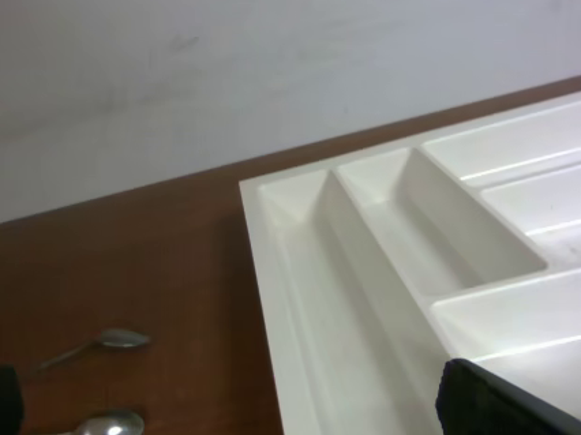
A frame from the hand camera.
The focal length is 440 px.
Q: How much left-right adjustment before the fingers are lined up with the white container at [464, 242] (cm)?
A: Something like 18.3 cm right.
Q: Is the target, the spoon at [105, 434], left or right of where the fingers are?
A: I'd say left.
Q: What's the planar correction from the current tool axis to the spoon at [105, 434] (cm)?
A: It's 8.1 cm left and 16.9 cm down.
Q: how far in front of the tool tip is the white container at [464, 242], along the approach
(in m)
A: Looks like 0.239 m.
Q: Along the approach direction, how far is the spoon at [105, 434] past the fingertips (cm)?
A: About 12.3 cm, forward only.
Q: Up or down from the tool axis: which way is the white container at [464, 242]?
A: The gripper should go down.
